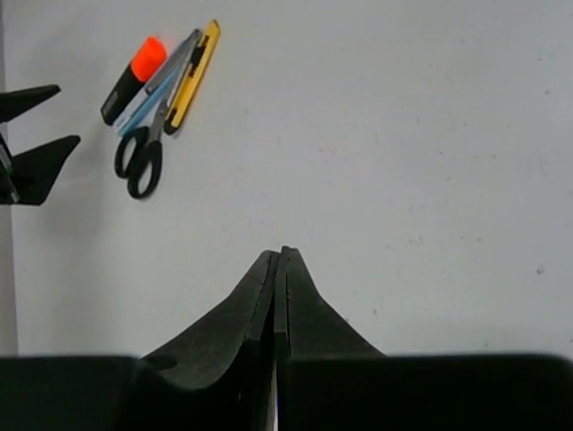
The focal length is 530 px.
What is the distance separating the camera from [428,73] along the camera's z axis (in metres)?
0.304

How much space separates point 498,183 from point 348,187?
9.8cm

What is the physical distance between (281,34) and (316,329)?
32.6cm

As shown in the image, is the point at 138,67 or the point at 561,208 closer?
the point at 561,208

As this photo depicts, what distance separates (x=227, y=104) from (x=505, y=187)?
22.7 centimetres

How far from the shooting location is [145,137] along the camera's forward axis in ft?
1.594

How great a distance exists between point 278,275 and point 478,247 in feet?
0.653

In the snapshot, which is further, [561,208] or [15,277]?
[15,277]

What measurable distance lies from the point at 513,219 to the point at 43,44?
0.579m

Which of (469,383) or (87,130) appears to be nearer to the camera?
(469,383)

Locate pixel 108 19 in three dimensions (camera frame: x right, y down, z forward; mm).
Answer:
(-182, -200, 534)

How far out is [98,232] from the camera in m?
0.554

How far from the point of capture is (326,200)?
35.7 cm

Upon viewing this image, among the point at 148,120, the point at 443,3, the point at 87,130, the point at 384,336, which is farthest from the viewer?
the point at 87,130

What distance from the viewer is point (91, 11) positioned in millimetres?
554

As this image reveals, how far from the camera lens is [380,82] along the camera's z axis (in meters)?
0.325

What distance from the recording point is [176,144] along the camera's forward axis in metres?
0.463

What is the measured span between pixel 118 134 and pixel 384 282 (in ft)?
1.030

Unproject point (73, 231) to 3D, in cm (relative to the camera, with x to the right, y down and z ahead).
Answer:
(-23.5, 1.7, 59.1)

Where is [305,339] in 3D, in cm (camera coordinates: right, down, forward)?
(0.3, 1.9, 8.5)

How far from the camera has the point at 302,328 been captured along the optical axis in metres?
0.090

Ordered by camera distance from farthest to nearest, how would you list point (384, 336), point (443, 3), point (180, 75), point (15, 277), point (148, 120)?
point (15, 277)
point (148, 120)
point (180, 75)
point (384, 336)
point (443, 3)

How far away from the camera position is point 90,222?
56.4cm
